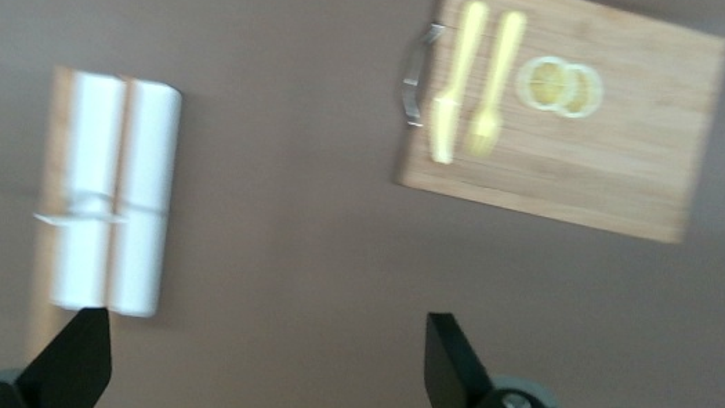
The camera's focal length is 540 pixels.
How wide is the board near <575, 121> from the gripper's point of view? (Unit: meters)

I'd estimate 0.24 m.

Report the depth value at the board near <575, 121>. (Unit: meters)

It's roughly 0.58 m from the lens.

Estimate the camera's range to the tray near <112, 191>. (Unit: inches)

Maybe 18 in.

